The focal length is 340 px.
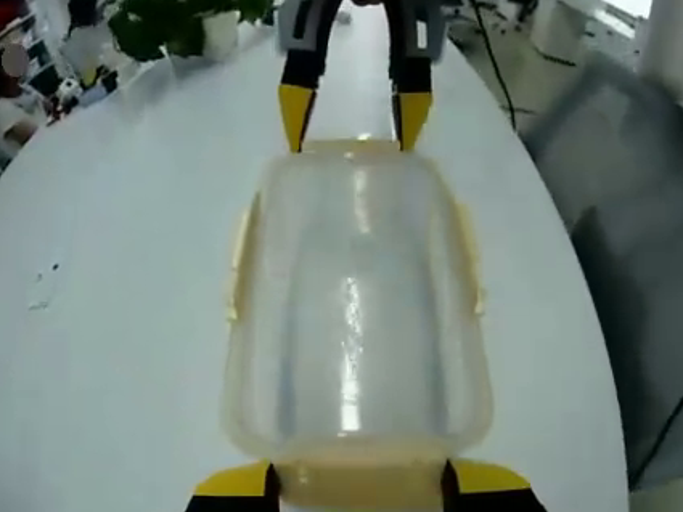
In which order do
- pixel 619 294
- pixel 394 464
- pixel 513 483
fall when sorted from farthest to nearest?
1. pixel 619 294
2. pixel 394 464
3. pixel 513 483

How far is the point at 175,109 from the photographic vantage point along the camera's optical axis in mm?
505

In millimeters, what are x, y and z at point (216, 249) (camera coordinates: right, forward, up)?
(-117, 306, 8)

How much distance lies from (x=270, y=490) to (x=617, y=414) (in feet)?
0.903

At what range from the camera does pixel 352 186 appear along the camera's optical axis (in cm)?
22.9

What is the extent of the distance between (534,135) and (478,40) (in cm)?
343.1

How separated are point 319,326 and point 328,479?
0.102 m

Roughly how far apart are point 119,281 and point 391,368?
11.10 inches

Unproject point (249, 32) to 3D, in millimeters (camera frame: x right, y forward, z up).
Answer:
(-253, 764, 619)

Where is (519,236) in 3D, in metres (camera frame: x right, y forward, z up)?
(0.170, 0.296, 0.023)

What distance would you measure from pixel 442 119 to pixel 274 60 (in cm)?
37.8

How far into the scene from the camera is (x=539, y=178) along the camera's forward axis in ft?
1.134

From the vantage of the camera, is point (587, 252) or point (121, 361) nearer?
point (121, 361)

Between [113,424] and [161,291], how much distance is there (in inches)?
5.07

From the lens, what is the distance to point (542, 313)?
9.73 inches

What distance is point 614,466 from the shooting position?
162mm

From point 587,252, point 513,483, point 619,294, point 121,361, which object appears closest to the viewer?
point 513,483

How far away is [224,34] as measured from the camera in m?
0.580

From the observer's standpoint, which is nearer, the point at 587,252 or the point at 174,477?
the point at 174,477

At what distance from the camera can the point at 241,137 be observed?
16.44 inches

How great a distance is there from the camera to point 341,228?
22.8cm

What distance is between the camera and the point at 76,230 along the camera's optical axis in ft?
1.159

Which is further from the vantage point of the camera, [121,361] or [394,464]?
[121,361]
